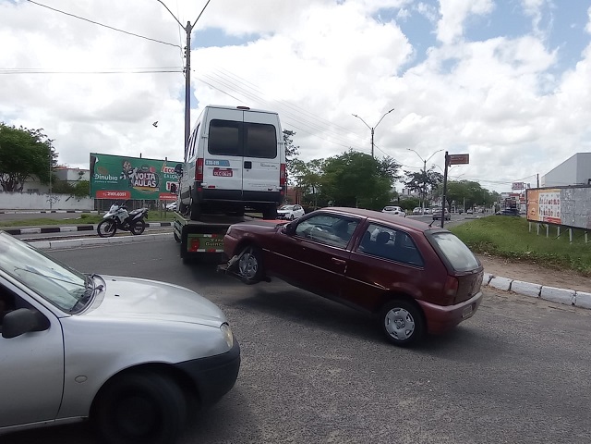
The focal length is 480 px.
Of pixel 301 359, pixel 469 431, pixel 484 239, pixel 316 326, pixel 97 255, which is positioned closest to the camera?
pixel 469 431

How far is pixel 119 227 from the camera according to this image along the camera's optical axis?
16.1 m

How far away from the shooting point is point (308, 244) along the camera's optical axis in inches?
255

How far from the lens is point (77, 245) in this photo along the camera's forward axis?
13109 mm

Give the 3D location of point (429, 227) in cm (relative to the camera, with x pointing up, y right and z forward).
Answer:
(-7, 173, 616)

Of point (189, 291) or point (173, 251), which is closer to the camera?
point (189, 291)

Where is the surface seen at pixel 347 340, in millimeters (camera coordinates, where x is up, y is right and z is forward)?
(-1399, 615, 5645)

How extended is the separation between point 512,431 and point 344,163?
147ft

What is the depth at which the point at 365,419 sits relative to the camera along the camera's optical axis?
369 centimetres

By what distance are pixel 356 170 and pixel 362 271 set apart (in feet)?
134

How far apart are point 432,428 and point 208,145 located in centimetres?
705

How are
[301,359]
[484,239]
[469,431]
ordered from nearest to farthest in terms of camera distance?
[469,431], [301,359], [484,239]

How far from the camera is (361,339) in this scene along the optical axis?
18.9 ft

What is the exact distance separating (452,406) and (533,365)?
1693 millimetres

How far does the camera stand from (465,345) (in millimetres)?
5777

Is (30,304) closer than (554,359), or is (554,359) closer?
(30,304)

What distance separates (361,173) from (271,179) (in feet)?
121

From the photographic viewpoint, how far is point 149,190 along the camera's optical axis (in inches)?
1164

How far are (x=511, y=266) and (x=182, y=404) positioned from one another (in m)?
10.7

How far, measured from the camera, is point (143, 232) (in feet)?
58.2

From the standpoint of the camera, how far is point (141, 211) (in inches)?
661

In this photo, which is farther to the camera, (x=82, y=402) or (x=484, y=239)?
(x=484, y=239)

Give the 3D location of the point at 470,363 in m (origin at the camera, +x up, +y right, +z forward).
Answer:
(-1.52, 1.87, 5.12)
